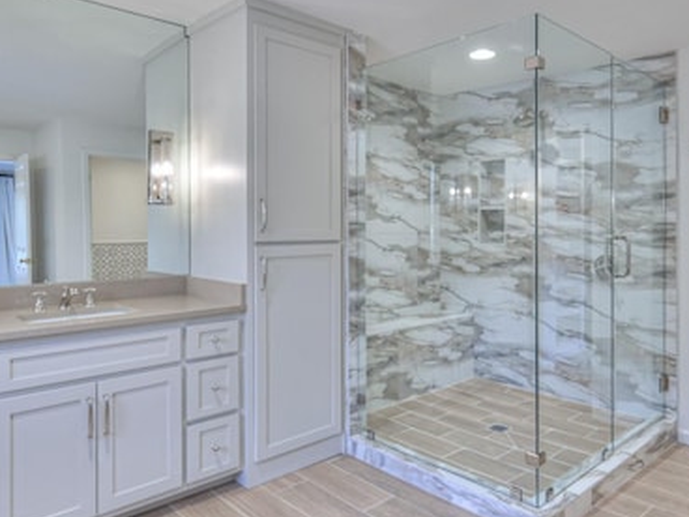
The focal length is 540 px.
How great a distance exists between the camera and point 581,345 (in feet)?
11.6

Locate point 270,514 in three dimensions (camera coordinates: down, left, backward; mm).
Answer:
(1147, 321, -2500)

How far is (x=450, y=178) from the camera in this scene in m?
4.26

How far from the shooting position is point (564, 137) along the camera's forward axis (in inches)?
134

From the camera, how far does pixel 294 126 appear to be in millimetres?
2814

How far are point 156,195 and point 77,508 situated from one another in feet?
5.07

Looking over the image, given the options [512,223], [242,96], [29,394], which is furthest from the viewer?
[512,223]

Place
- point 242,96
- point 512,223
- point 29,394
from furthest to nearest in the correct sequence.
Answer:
point 512,223, point 242,96, point 29,394

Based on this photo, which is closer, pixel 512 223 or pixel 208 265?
pixel 208 265

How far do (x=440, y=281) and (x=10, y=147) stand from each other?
299 centimetres

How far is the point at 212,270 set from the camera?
9.61 feet

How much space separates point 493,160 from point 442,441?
213cm

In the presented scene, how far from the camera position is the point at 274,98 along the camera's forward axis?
2.73 metres

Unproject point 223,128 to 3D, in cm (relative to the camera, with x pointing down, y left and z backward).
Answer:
(-68, 61, -280)

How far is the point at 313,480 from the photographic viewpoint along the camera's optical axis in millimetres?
2816

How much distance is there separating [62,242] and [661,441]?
3.43 metres

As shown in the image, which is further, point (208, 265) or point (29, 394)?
point (208, 265)

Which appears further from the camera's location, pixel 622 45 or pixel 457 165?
pixel 457 165

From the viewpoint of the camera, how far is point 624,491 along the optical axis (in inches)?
101

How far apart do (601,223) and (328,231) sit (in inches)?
70.9

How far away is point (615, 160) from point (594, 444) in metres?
1.75

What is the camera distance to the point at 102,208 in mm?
2938

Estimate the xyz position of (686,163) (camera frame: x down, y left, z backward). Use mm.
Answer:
(-578, -2088, -3080)
